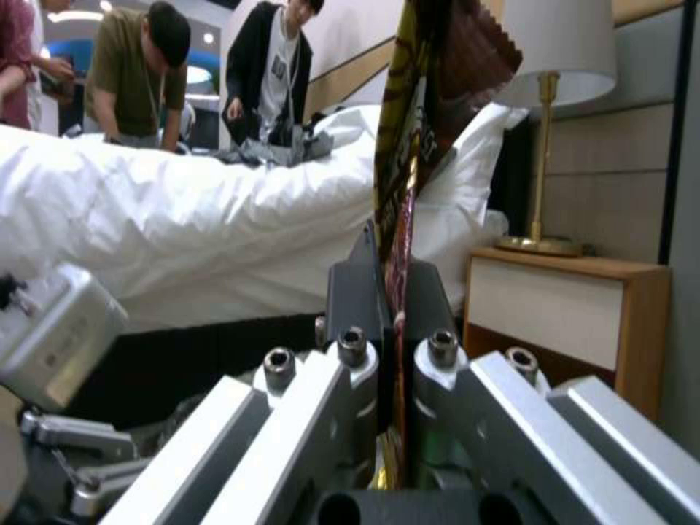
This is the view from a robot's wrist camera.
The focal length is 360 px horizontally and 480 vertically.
<question>How much distance separates the camera from the spot at <197, 303>, in m?</question>
<answer>0.632</answer>
<question>How far is the spot at <656, 213> from me, looking through this camera, in m?</question>
<answer>0.891</answer>
<question>What depth would a depth sensor at the camera report for the spot at <292, 288>, in m?</question>
<answer>0.736</answer>
<question>Work out which of the spot at <475, 302> and the spot at <320, 305> is closer to the camera.</question>
<answer>spot at <320, 305></answer>
<question>Quick one: depth of the spot at <580, 154>, in m?</question>
<answer>1.030</answer>
<question>Determine whether the spot at <453, 189> is located at a distance greater than 2.2 m from the camera. (yes/no)</question>
<answer>No.</answer>
<question>What distance separates the spot at <453, 189> from the spot at <475, 302>, in m?</question>
<answer>0.264</answer>
